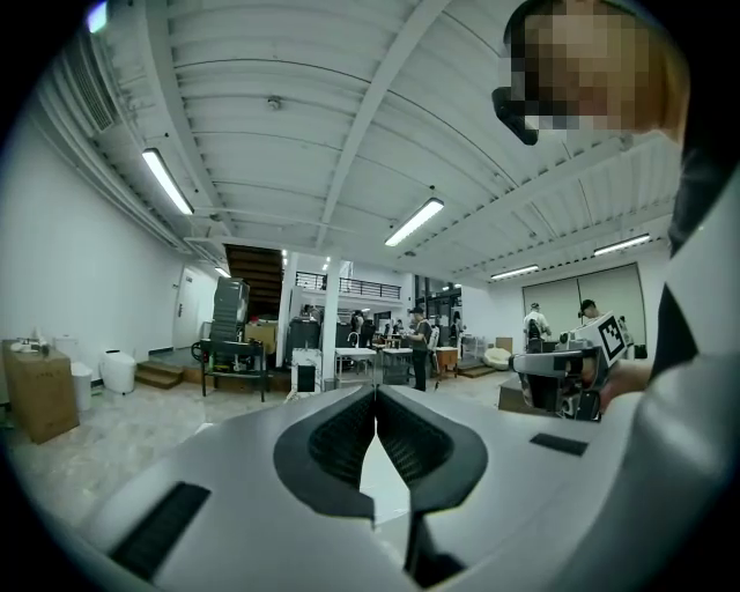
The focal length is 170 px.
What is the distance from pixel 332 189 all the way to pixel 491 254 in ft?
11.642

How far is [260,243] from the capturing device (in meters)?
2.955

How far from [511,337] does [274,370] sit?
6.419m

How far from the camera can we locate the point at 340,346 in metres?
3.452

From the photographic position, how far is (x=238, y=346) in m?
2.166

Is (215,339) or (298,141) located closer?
(298,141)

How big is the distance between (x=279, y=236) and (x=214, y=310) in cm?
190.1

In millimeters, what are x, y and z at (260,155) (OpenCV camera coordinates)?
(-1182, -1524, 1371)

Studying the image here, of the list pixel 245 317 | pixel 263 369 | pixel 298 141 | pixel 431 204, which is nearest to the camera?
pixel 298 141

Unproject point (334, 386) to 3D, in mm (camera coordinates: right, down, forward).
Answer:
(-671, 1638, 2966)

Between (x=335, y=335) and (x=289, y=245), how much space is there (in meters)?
2.017

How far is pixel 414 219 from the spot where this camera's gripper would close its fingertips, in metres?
2.287

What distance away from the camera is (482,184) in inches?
65.00

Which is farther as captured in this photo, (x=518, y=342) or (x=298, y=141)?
(x=518, y=342)

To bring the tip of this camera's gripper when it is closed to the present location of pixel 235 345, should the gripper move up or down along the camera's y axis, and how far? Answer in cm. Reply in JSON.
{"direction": "down", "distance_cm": 64.5}

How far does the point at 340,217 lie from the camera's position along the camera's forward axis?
2.614 meters

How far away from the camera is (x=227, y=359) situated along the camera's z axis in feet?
8.311

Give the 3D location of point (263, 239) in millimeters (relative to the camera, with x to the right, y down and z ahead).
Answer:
(-2108, -1128, 2997)

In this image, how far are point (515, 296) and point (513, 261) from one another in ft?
6.587

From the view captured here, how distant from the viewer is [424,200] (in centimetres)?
210.0

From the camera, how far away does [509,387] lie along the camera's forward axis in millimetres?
1118

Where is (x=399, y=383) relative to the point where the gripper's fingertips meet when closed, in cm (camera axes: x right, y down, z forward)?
(63.8, 191.6, 363.7)

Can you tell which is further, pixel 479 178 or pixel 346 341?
pixel 346 341

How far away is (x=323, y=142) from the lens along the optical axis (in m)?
1.328

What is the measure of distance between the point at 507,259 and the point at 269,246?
16.843ft

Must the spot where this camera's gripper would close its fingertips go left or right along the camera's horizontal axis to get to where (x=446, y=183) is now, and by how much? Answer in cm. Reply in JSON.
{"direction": "right", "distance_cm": 88.2}

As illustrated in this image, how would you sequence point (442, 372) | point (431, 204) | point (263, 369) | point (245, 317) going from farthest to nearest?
point (442, 372) > point (245, 317) > point (263, 369) > point (431, 204)
